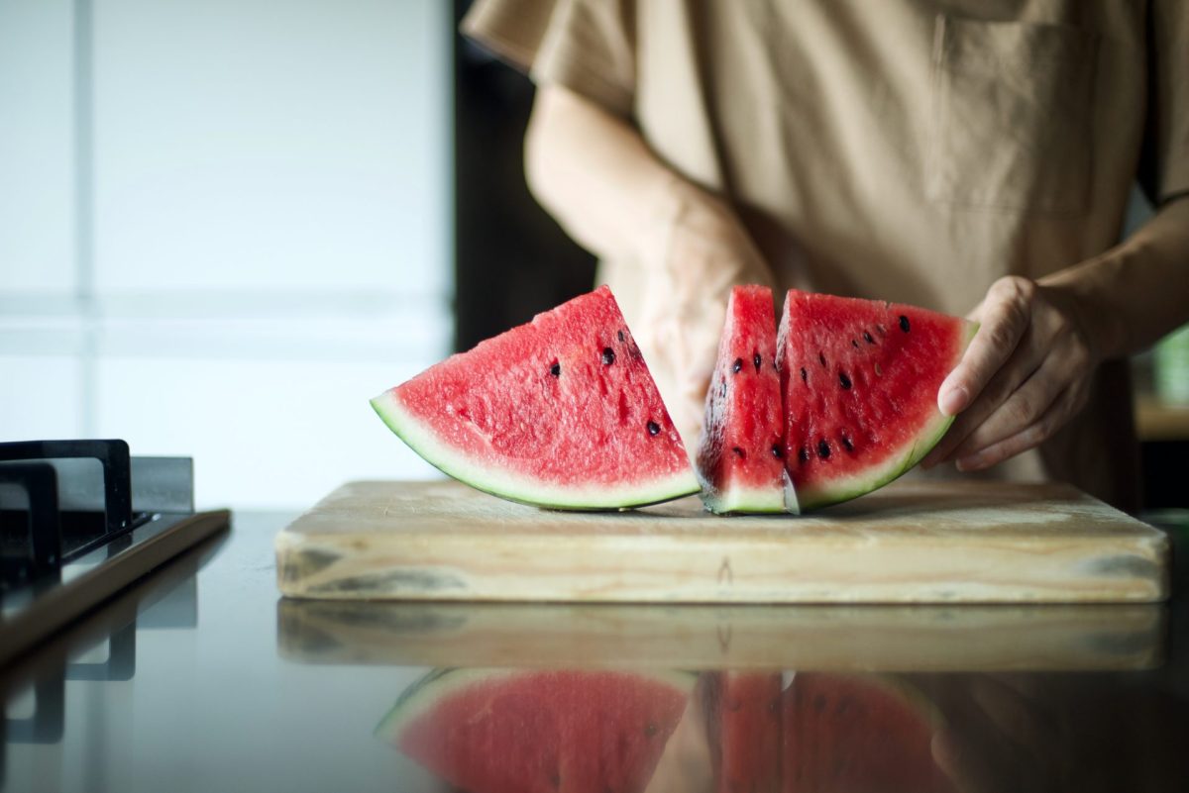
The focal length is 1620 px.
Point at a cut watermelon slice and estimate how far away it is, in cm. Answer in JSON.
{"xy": [547, 415], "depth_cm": 84.7}
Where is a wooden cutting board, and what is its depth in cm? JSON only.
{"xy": [725, 546], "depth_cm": 72.6}
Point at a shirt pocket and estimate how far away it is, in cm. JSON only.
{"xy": [1011, 115], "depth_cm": 103.8}
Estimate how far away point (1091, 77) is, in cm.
104.2
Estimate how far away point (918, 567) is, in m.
0.731
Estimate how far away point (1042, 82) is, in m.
1.027
